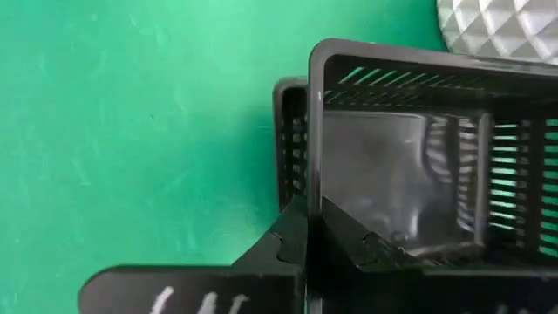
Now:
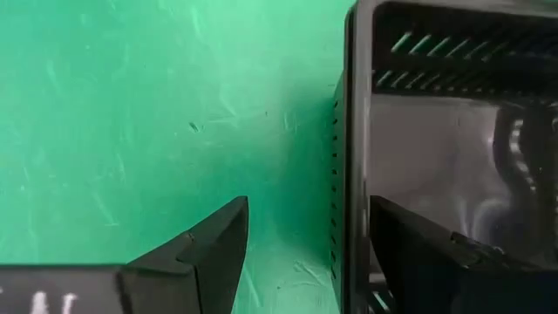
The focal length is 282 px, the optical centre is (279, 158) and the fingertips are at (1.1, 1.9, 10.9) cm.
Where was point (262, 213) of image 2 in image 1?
[215, 180]
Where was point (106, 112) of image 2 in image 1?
[85, 102]
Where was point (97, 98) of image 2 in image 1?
[78, 91]
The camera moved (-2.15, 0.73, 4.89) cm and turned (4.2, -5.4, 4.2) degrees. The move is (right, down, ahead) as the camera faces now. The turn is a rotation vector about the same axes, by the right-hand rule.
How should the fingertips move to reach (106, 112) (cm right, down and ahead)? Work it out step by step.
In image 1: (85, 102)
Lens distortion: small
With the camera's turn undone = (85, 102) rotated by (-4.2, 5.4, -4.2) degrees = (121, 138)
Parallax in y = 138 - 112 = 26 px
Pixels from centre = 138 - 158 = -20 px
Depth = (focal length * move down - pixels from centre * move ahead) / parallax = (282 * 0.73 - (-20) * 4.89) / 26 = (205.86 - (-97.8)) / 26 = 303.66 / 26 = 11.7 cm
Right of the camera = (x - centre x) * depth / focal length = (106 - 279) * 11.7 / 282 = -7.2 cm
Down from the camera = (y - centre y) * depth / focal length = (112 - 158) * 11.7 / 282 = -1.9 cm
Offset = (right, down, depth) - fingertips = (-7.2, -1.9, 11.7) - (1.1, 1.9, 10.9) = (-8.3, -3.8, 0.8) cm
Between the fingers? no
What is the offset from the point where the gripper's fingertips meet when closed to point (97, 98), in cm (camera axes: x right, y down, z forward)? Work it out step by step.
In image 1: (78, 91)
Lens distortion: small
With the camera's turn undone = (78, 91) rotated by (-4.2, 5.4, -4.2) degrees = (115, 129)
Parallax in y = 129 - 98 = 31 px
Pixels from centre = 129 - 158 = -29 px
Depth = (focal length * move down - pixels from centre * move ahead) / parallax = (282 * 0.73 - (-29) * 4.89) / 31 = (205.86 - (-141.81)) / 31 = 347.67 / 31 = 11.2 cm
Right of the camera = (x - centre x) * depth / focal length = (97 - 279) * 11.2 / 282 = -7.2 cm
Down from the camera = (y - centre y) * depth / focal length = (98 - 158) * 11.2 / 282 = -2.4 cm
Offset = (right, down, depth) - fingertips = (-7.2, -2.4, 11.2) - (1.1, 1.9, 10.9) = (-8.3, -4.3, 0.3) cm
Between the fingers? no
